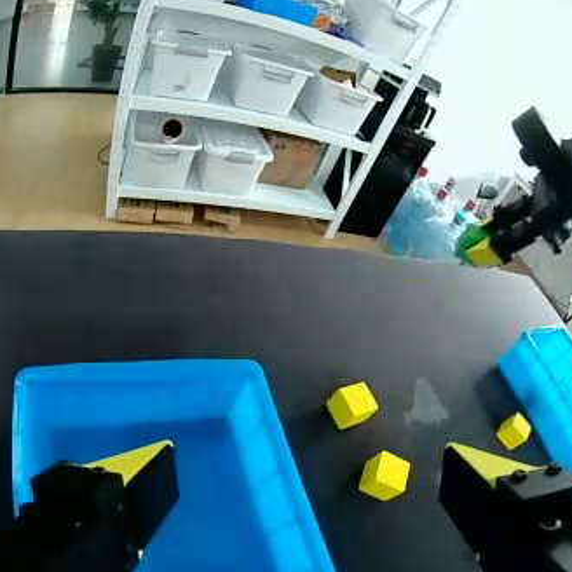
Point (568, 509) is 0.234m above the tabletop.
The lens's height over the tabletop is 0.278m.
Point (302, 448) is 0.000m above the tabletop.
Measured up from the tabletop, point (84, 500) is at 0.196m.
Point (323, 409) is 0.000m above the tabletop.
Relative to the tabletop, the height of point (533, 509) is 0.231m.
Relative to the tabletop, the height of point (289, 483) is 0.062m.
